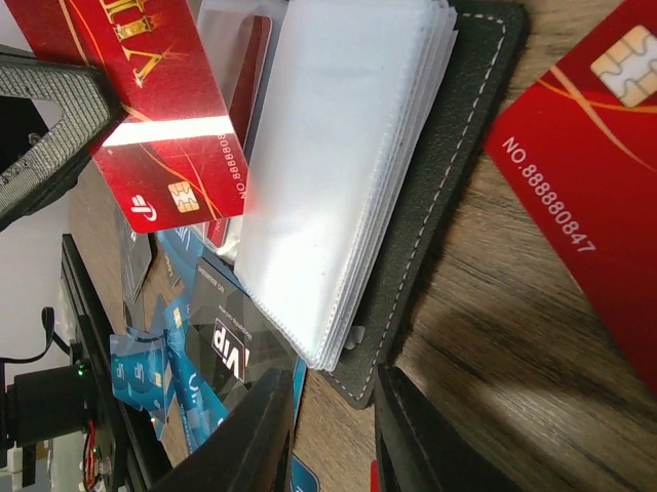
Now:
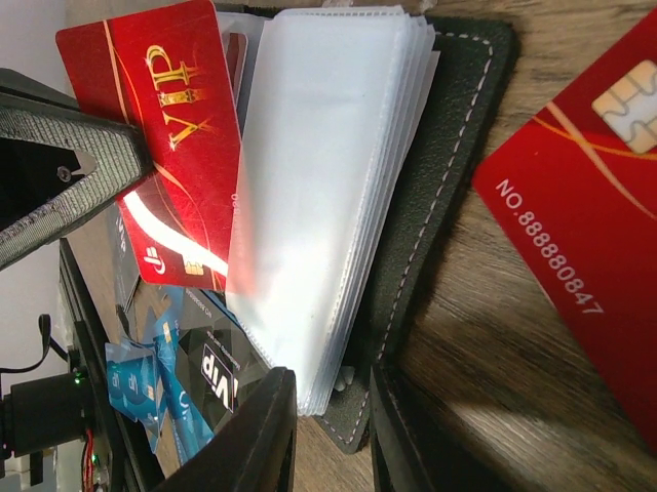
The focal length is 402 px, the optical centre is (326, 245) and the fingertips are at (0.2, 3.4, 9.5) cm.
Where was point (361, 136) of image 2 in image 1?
[381, 107]
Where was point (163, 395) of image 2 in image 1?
[172, 380]
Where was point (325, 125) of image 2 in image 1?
[344, 97]
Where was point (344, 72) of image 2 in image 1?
[364, 48]
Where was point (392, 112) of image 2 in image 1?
[411, 85]
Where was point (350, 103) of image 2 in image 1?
[368, 75]
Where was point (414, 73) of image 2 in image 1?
[434, 50]
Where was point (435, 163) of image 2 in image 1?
[450, 133]
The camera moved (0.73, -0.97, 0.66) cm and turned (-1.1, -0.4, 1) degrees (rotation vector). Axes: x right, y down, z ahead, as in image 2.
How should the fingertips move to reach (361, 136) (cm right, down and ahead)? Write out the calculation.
In image 1: (381, 107)
Lens distortion: small
Corrected for the turn = (381, 107) rotated by (1.1, 0.4, -1) degrees = (382, 97)
Disparity in y = 97 - 136 = -39 px
Pixels from centre = 97 - 245 = -148 px
Depth = (focal length * move down - pixels from centre * move ahead) / disparity = (402 * (-0.97) - (-148) * 0.66) / (-39) = (-389.94 - (-97.68)) / (-39) = -292.26 / (-39) = 7.5 cm
Right of the camera = (x - centre x) * depth / focal length = (361 - 326) * 7.5 / 402 = 0.7 cm
Down from the camera = (y - centre y) * depth / focal length = (136 - 245) * 7.5 / 402 = -2.0 cm
Offset = (right, down, depth) - fingertips = (0.7, -2.0, 7.5) - (0.2, 3.4, 9.5) = (0.5, -5.4, -2.0) cm
Between the fingers? no
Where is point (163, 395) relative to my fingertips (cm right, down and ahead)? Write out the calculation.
In image 1: (172, 380)
Lens distortion: small
Corrected for the turn = (172, 380) rotated by (1.1, 0.4, -1) degrees = (178, 374)
Disparity in y = 374 - 395 = -21 px
Pixels from centre = 374 - 245 = 129 px
Depth = (focal length * move down - pixels from centre * move ahead) / disparity = (402 * (-0.97) - 129 * 0.66) / (-21) = (-389.94 - 85.14) / (-21) = -475.08 / (-21) = 22.6 cm
Right of the camera = (x - centre x) * depth / focal length = (163 - 326) * 22.6 / 402 = -9.2 cm
Down from the camera = (y - centre y) * depth / focal length = (395 - 245) * 22.6 / 402 = 8.4 cm
Offset = (right, down, depth) - fingertips = (-9.2, 8.4, 22.6) - (0.2, 3.4, 9.5) = (-9.4, 5.0, 13.1) cm
Between the fingers? no
